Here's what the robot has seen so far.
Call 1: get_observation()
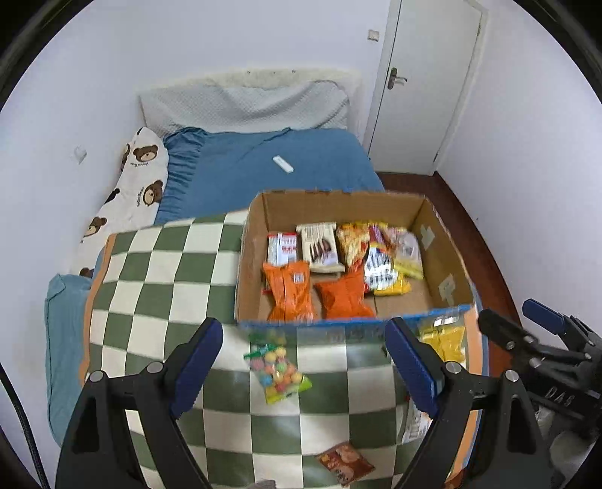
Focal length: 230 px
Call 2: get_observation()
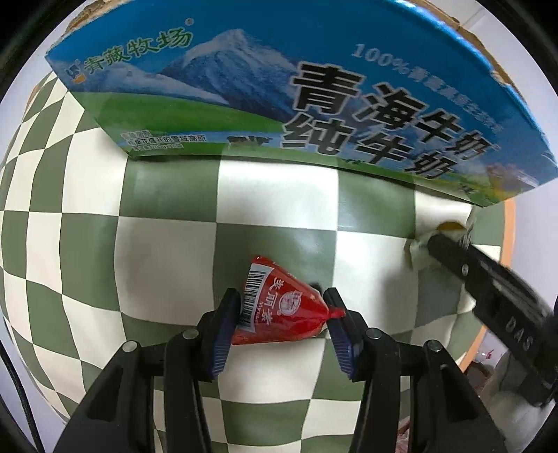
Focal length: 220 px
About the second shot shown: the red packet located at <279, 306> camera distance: 3.9 in.
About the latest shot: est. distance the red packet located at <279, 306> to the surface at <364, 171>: 4.0 in.
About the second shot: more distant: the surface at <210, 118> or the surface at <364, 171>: The surface at <364, 171>.
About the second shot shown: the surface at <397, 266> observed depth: 5.3 in.
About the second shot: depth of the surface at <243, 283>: 5.1 in.
